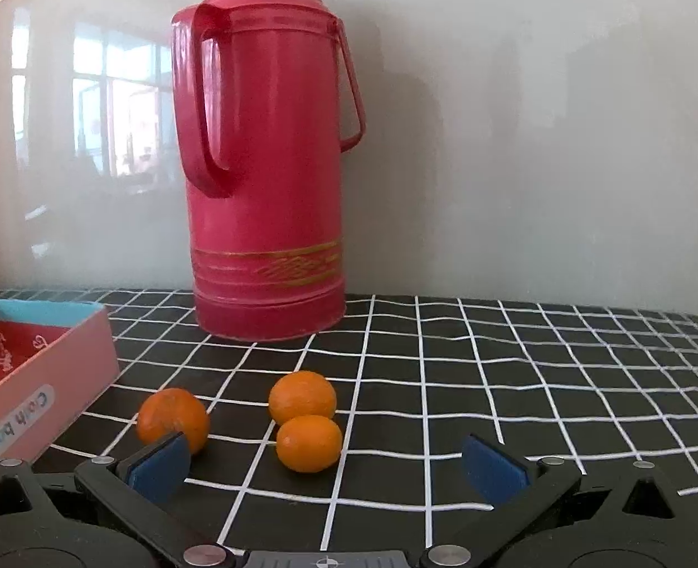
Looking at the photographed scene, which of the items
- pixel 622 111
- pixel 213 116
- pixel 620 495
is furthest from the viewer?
pixel 622 111

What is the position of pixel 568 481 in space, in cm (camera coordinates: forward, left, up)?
(7.2, -4.8, -4.0)

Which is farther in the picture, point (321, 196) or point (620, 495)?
point (321, 196)

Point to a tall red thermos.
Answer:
(267,162)

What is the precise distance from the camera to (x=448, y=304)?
426 mm

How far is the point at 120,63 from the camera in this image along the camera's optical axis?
422mm

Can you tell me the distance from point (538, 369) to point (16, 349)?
1.477ft

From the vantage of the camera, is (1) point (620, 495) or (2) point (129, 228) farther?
(2) point (129, 228)

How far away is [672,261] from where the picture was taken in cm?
41.3

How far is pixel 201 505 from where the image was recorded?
169 mm

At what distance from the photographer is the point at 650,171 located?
15.42 inches

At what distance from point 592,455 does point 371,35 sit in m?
0.430

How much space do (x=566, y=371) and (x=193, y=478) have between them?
0.274 m

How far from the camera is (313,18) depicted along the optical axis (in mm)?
283

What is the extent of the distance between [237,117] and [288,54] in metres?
0.063

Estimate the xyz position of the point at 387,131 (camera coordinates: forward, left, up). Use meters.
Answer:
(0.421, -0.042, 0.162)

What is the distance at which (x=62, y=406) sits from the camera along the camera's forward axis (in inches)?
8.24

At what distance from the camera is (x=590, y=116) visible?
1.272 ft
